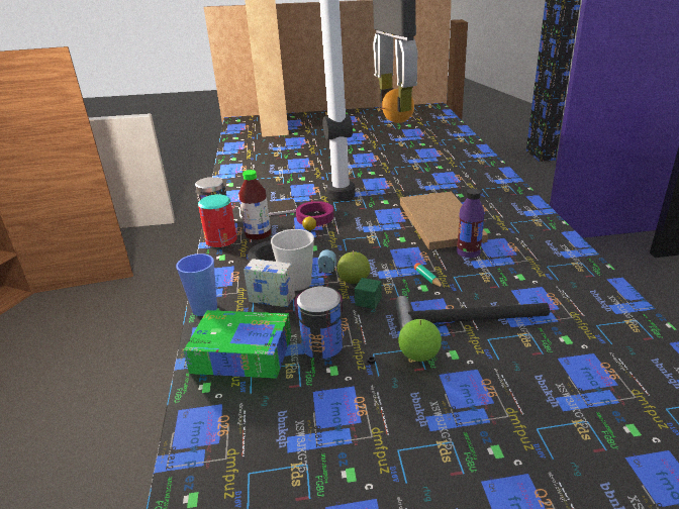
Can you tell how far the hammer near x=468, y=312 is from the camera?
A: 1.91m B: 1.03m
B
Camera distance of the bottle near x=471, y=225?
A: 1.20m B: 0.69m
A
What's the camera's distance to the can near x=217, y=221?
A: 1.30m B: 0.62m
A
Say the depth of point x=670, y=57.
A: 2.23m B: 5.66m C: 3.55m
A
